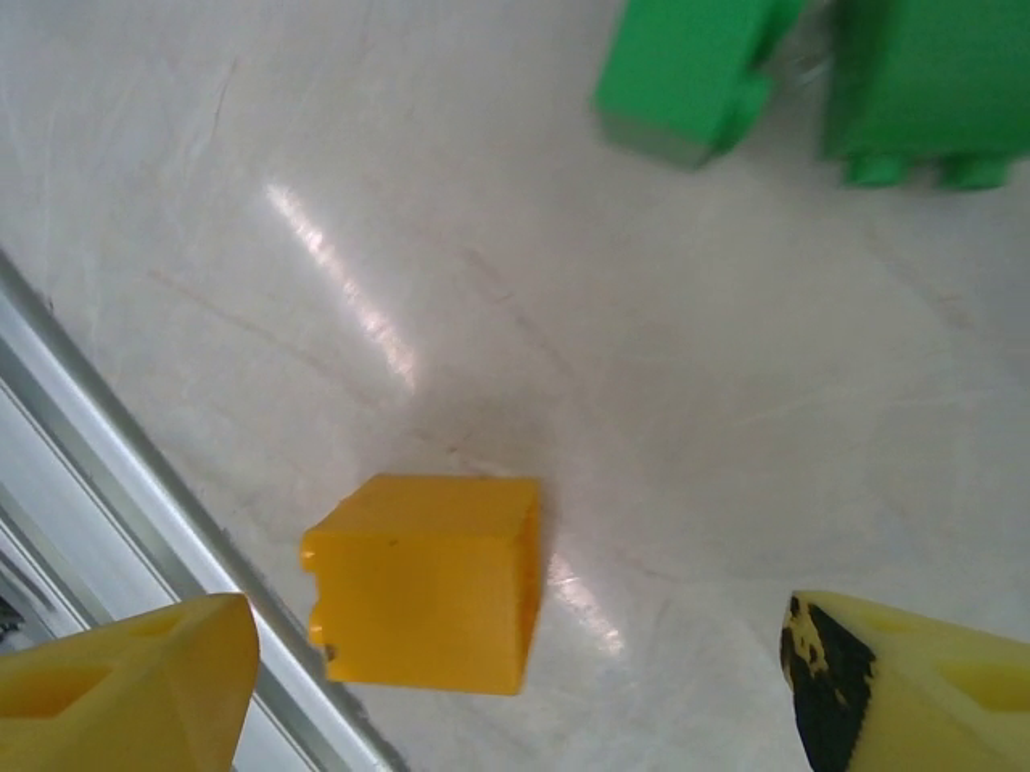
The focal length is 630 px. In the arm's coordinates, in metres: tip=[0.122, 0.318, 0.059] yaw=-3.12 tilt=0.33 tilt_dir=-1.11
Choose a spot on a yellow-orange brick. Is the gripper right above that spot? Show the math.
Yellow-orange brick: pixel (424, 563)
Going straight down, the gripper lands at: (534, 561)
Error right in the image ≈ -0.020 m
Error up in the image ≈ 0.000 m
Image right, in the arm's axes = (cos(yaw), sin(yaw)) = (cos(-3.12), sin(-3.12)) = (-1.000, -0.022)
Image up, in the arm's axes = (-sin(yaw), cos(yaw)) = (0.022, -1.000)
Move = error right × image right + error up × image up = -0.020 × (-1.000, -0.022) + 0.000 × (0.022, -1.000) = (0.020, 0.000) m
Target = tip + move = (0.122, 0.318) + (0.020, 0.000) = (0.142, 0.318) m
Distance to move = √(0.020² + 0.000²) = 0.02000 m
Lined up (within 0.02 m)? 0.02000 ≥ 0.02, so no
